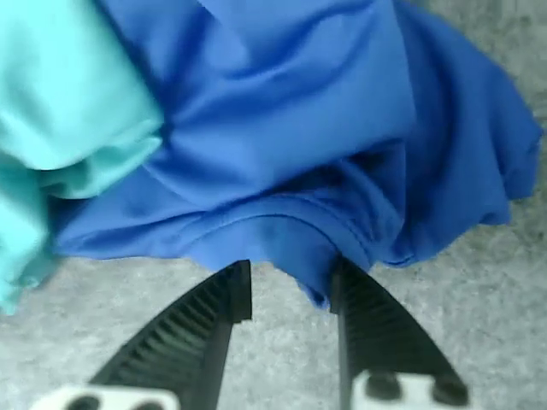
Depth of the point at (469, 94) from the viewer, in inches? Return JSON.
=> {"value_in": 5.0}
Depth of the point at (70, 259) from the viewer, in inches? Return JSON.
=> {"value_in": 7.8}
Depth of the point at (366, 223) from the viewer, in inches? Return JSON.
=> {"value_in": 5.0}
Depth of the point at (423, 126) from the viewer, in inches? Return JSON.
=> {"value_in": 5.3}
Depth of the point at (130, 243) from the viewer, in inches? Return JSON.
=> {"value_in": 6.8}
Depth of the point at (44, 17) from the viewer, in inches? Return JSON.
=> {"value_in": 4.3}
